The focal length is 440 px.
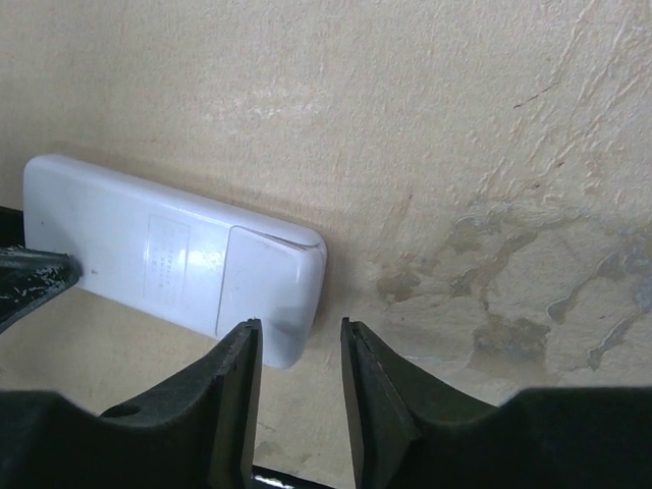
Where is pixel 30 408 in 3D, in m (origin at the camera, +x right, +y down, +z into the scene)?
(-0.023, 0.013, 0.033)

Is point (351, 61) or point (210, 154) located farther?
point (210, 154)

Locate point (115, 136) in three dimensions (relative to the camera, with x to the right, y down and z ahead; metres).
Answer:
(-0.089, -0.046, 0.182)

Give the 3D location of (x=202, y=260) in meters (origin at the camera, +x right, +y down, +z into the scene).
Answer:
(-0.046, 0.006, 0.164)

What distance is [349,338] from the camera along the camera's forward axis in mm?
134

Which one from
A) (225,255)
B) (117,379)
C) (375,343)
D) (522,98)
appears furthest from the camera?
(117,379)

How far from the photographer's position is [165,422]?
0.202 feet

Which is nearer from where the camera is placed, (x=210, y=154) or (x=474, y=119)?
(x=474, y=119)

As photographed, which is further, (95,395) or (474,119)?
(95,395)

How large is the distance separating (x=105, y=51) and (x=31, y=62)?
0.131ft

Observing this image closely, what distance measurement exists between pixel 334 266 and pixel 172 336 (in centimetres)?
8.9

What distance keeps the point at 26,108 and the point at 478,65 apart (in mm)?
188

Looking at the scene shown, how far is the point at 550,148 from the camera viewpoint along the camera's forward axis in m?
0.141

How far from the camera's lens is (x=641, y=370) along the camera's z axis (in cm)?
15.2

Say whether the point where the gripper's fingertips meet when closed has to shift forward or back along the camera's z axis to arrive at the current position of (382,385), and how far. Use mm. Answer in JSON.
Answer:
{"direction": "back", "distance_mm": 59}

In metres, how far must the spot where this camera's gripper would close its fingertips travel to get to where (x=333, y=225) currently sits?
0.042

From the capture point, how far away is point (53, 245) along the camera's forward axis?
0.603ft

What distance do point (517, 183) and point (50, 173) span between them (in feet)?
0.574

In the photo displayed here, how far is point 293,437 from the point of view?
200mm

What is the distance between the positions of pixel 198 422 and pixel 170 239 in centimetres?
10.8

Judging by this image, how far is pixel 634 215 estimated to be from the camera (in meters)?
0.140

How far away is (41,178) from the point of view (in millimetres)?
174

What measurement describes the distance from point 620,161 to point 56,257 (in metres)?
0.203

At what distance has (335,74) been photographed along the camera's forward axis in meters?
0.153

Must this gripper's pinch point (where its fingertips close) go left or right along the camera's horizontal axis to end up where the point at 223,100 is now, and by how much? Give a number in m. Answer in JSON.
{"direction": "left", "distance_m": 0.031}

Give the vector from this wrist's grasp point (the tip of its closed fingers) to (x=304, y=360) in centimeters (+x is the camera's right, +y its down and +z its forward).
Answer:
(-0.1, 2.1, 4.0)

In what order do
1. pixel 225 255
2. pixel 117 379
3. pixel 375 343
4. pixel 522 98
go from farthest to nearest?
pixel 117 379 > pixel 225 255 > pixel 522 98 > pixel 375 343
